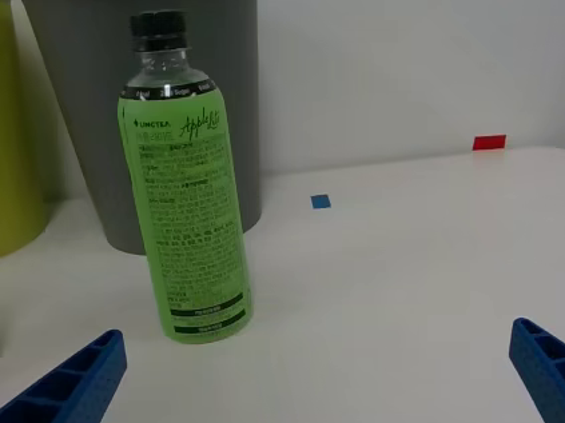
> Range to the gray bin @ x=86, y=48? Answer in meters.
0.390 m.
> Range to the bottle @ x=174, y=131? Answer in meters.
0.292 m.
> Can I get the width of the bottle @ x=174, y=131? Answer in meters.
0.060 m.
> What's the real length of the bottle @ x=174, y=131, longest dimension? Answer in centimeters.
20.4 cm.
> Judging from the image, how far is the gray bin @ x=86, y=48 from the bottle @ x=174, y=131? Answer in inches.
6.1 in.
